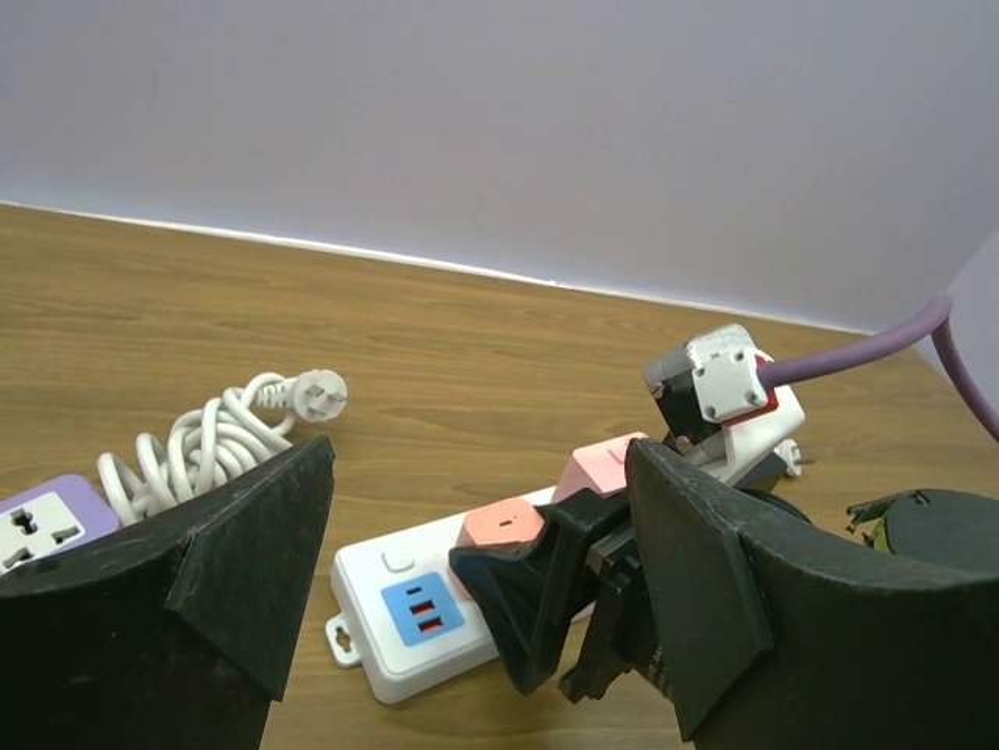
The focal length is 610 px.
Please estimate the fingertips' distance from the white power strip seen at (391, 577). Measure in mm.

about 185 millimeters

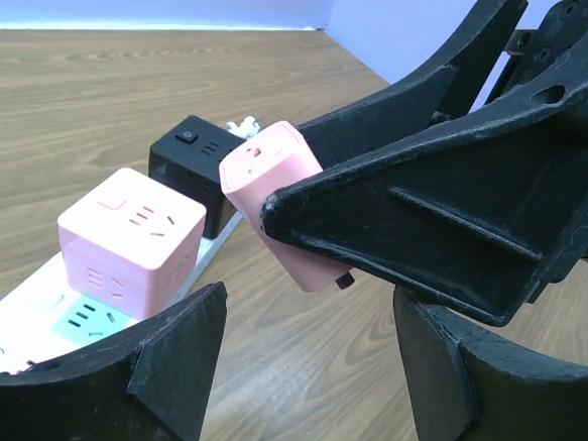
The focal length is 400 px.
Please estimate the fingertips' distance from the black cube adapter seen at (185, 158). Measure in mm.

about 167 millimeters

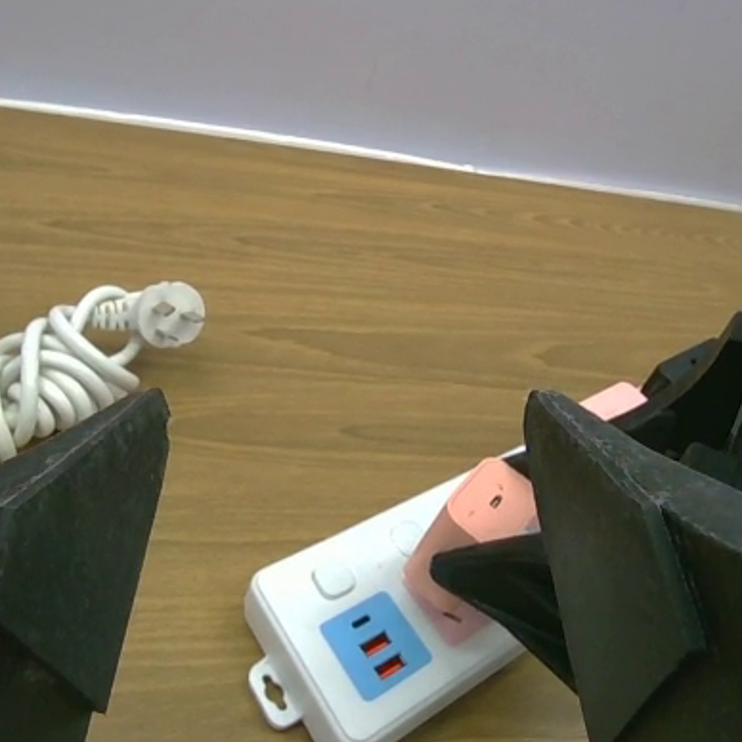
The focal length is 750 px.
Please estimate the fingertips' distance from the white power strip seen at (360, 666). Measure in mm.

about 173 millimeters

